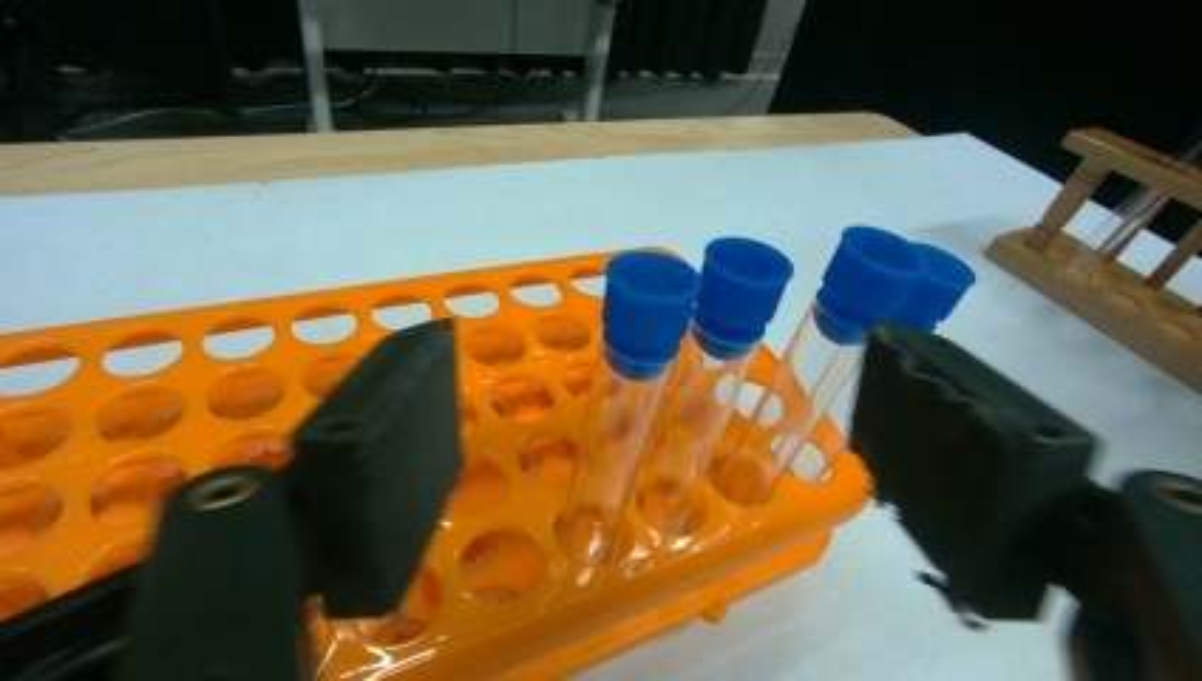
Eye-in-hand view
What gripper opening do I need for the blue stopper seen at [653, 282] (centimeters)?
1.4 centimeters
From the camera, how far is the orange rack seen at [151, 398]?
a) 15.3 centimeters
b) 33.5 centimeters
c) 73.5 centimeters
a
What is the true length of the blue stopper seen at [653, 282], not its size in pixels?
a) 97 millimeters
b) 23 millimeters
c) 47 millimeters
b
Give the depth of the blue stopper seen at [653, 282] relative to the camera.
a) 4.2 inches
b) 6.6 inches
a
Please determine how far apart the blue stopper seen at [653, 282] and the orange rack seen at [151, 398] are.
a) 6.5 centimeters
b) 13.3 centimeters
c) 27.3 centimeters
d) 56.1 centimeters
b
